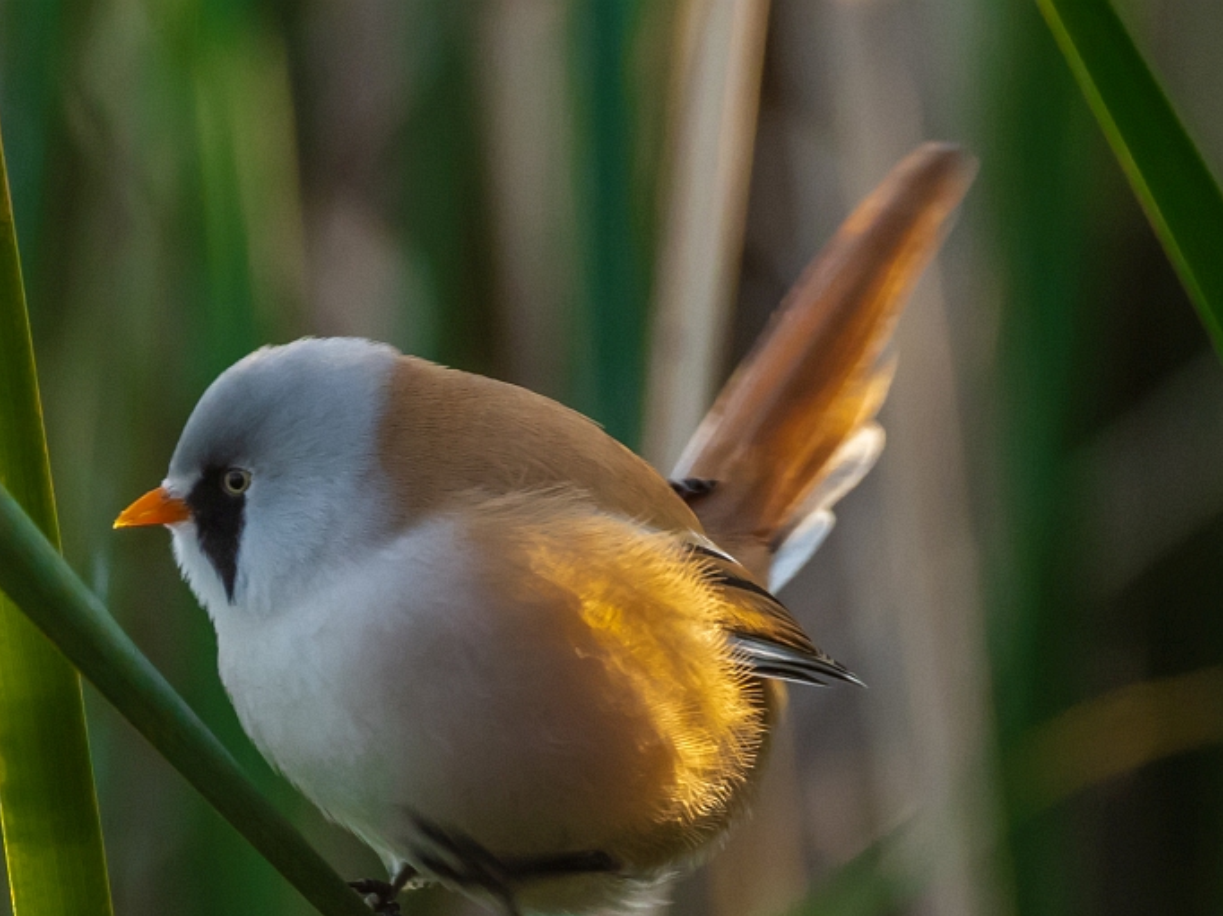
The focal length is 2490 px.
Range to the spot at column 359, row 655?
10.5 in.
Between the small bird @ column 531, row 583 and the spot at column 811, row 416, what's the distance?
3.7 in.
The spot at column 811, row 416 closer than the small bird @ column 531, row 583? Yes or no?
No.
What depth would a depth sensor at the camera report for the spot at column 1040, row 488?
13.5 in.
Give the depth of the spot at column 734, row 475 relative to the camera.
14.0 in.
